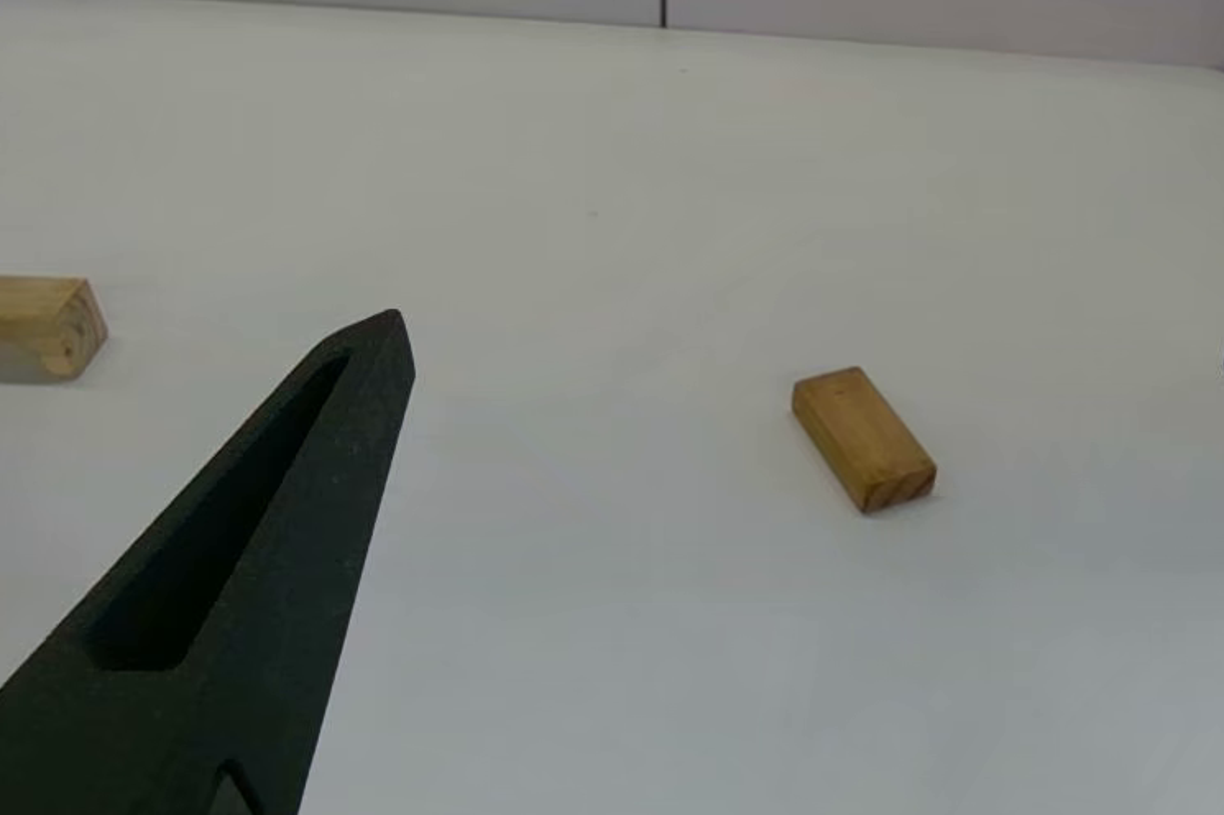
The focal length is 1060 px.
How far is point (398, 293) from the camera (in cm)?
45.0
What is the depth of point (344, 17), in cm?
67.8
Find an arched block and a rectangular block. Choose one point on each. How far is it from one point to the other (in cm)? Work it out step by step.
Arched block: pixel (0, 322), depth ~ 38.3 cm
Rectangular block: pixel (865, 439), depth ~ 36.8 cm
Gap across the image ~ 31.4 cm
Depth gap = 38.3 - 36.8 = 1.5 cm
Distance = sqrt(gap across the image**2 + depth gap**2) = sqrt(31.4**2 + 1.5**2) = 31.4 cm
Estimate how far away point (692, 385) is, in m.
0.412
